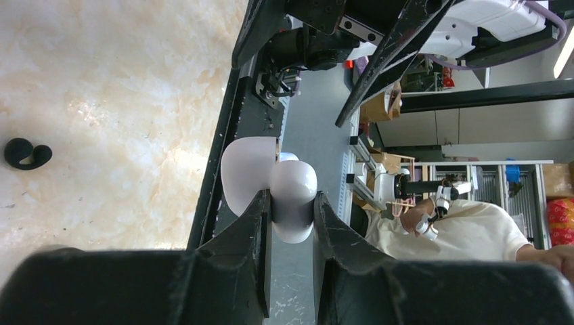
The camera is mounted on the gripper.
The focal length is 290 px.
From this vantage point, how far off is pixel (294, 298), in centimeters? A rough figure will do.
Roughly 58 centimeters.
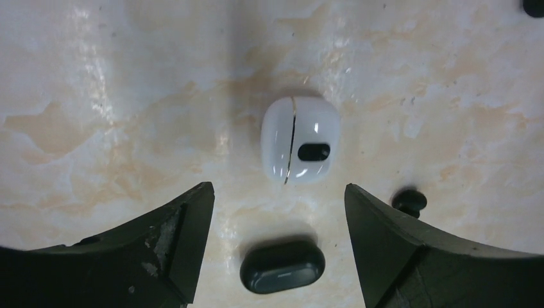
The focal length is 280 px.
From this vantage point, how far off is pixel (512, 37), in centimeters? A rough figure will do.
Roughly 16 centimeters.
